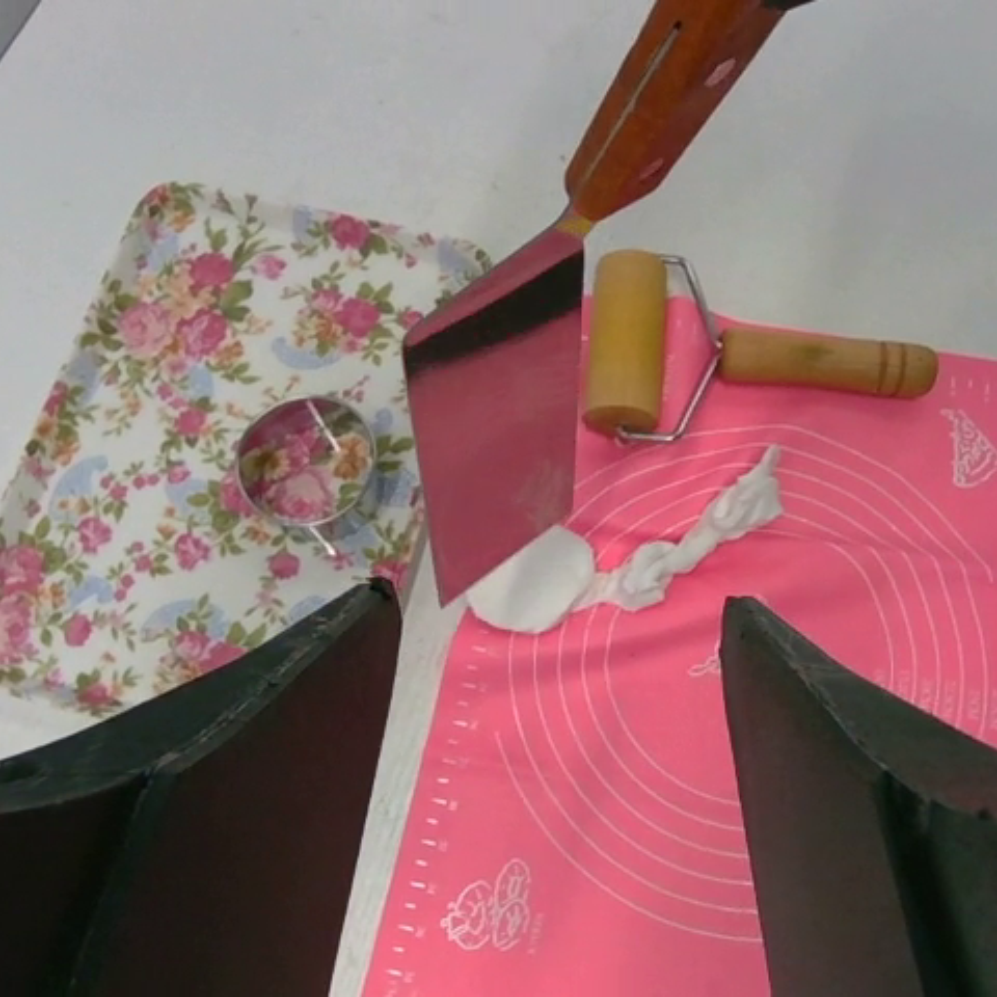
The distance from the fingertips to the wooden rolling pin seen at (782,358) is 35.9 cm.
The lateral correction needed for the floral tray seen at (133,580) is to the left.
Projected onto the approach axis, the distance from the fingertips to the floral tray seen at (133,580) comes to 17.8 cm.
